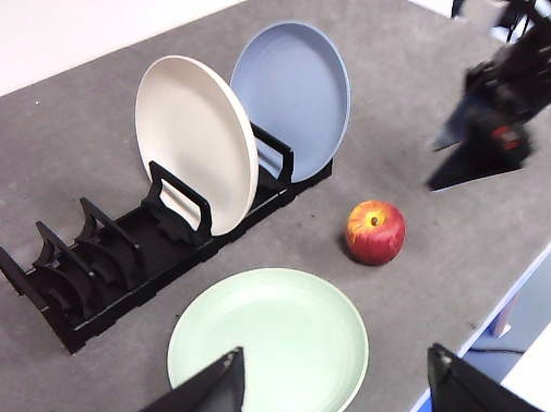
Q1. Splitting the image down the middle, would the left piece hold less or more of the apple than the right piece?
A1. less

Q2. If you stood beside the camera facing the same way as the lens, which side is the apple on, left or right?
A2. right

